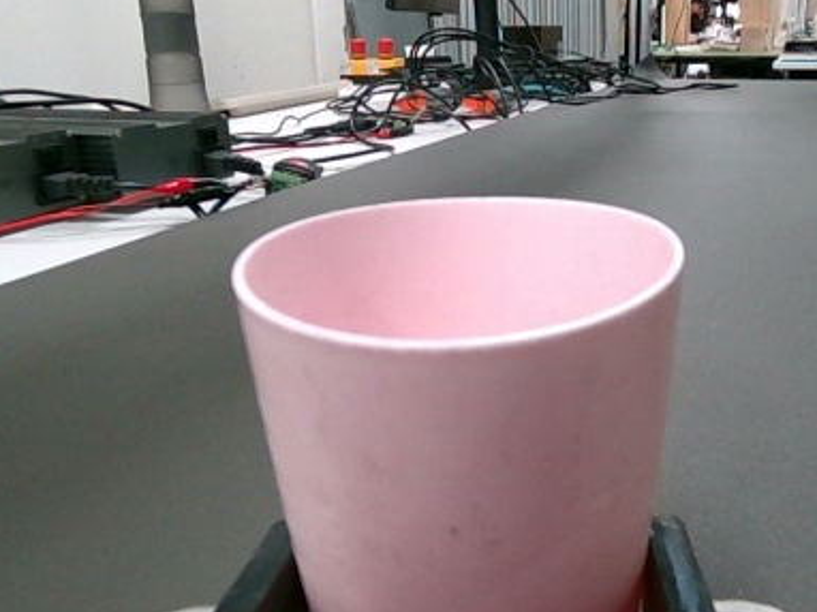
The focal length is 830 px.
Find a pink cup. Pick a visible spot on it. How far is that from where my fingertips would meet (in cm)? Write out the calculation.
Where the fingertips would meet: at (483, 596), depth ~ 16.4 cm
Pink cup: at (458, 358), depth ~ 9.9 cm
Forward = object depth - fingertip depth = 9.9 - 16.4 = -6.5 cm
Right of the fingertips ~ 0.1 cm
Down from the fingertips ~ -5.3 cm
Distance = sqrt(forward**2 + right**2 + down**2) = sqrt((-6.5)**2 + 0.1**2 + (-5.3)**2) = 8.4 cm
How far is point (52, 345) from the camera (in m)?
0.33
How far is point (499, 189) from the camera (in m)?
0.61
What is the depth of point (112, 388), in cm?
28.4
